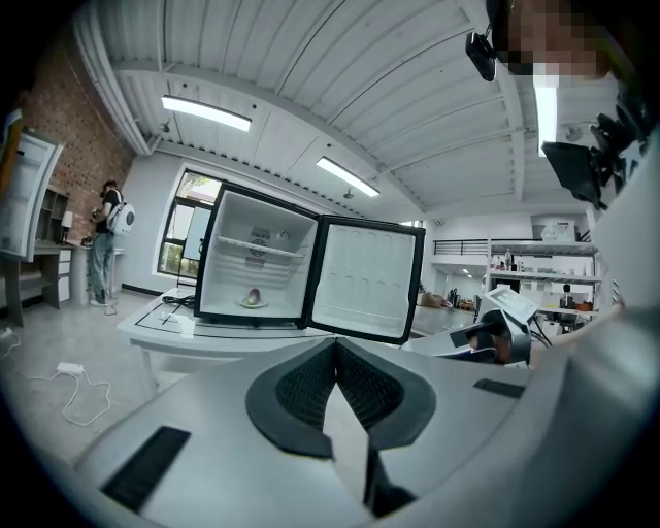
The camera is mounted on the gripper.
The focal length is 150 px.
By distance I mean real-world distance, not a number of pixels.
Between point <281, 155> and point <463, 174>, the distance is 3.17 m.
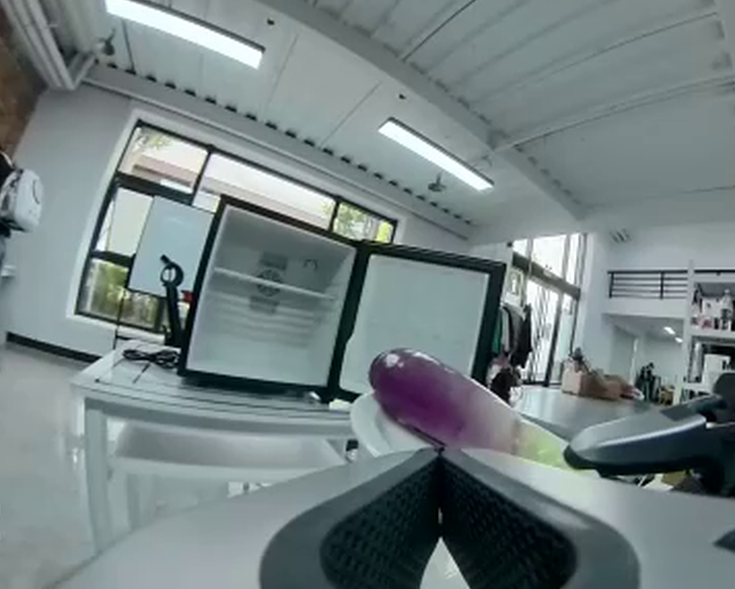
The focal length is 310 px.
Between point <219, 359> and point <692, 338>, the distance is 3.17 m.
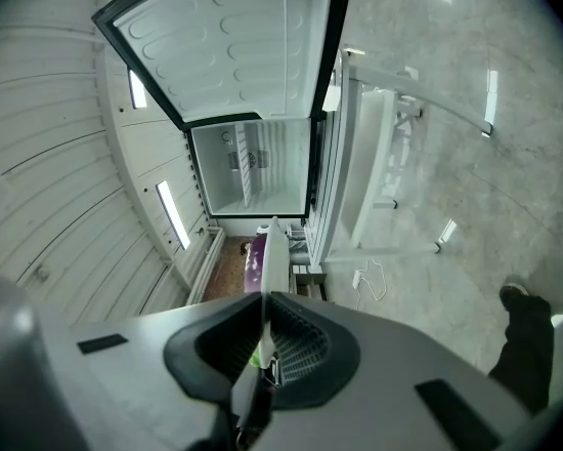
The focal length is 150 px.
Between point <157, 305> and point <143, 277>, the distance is 0.59 m.
